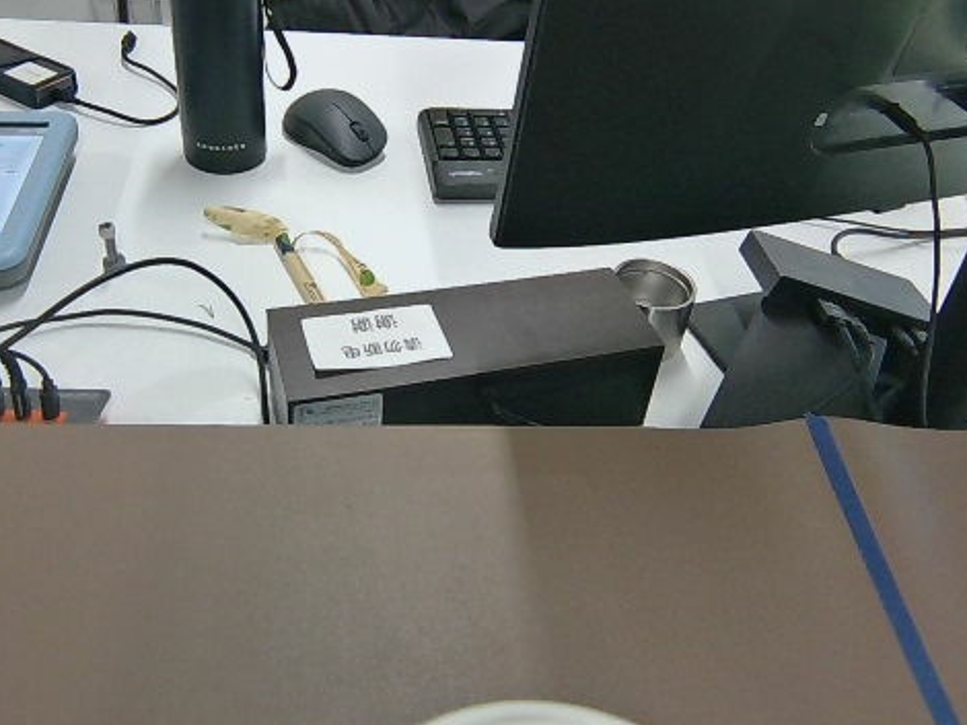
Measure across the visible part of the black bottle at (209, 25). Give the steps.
Actual span ≈ 6.8 cm
Endpoints: (173, 29), (262, 21)
Apparent span = sqrt((262 - 173)^2 + (29 - 21)^2) = 89 px
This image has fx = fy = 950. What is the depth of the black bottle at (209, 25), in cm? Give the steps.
Depth = focal length * actual span / apparent span = 950 * 6.8 / 89 = 72.6 cm
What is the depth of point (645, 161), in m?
0.499
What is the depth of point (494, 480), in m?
0.426
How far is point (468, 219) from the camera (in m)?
0.780
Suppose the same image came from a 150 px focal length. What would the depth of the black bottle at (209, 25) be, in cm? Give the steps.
Depth = focal length * actual span / apparent span = 150 * 6.8 / 89 = 11.5 cm
